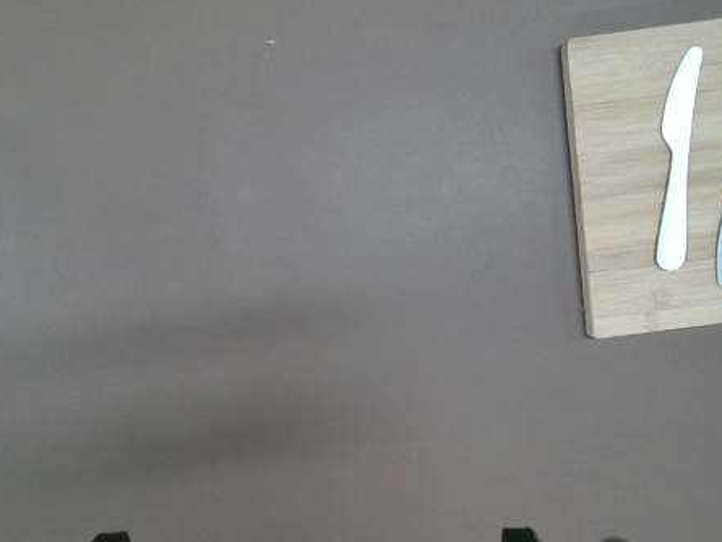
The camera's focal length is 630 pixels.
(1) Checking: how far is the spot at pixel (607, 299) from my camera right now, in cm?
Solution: about 50.9 centimeters
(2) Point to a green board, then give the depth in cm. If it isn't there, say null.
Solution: null
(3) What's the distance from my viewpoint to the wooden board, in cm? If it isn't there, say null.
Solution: about 50.7 centimeters
